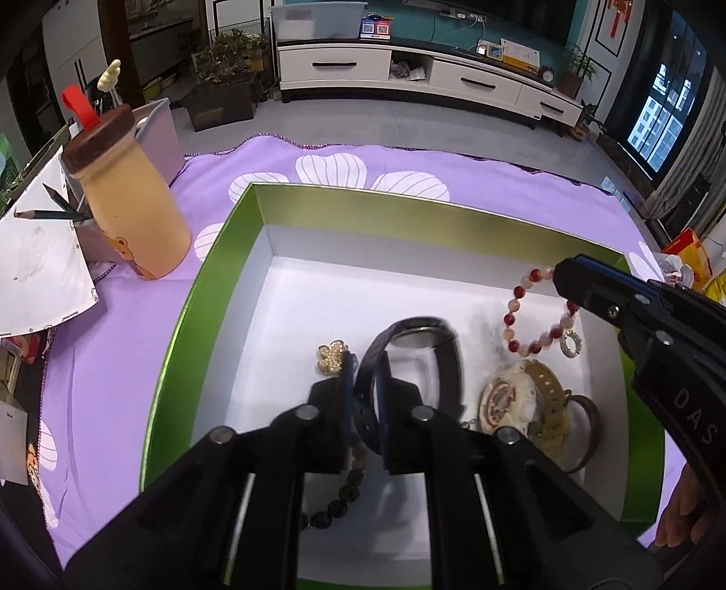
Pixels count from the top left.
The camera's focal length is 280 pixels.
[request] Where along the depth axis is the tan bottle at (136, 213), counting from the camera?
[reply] roughly 14.6 cm
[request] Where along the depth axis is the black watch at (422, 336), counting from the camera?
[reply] roughly 13.6 cm
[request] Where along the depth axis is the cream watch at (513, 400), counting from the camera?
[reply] roughly 12.4 cm
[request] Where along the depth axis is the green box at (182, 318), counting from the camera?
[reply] roughly 10.2 cm
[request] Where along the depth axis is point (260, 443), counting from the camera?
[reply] roughly 7.1 cm
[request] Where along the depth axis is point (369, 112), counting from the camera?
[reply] roughly 128.1 cm
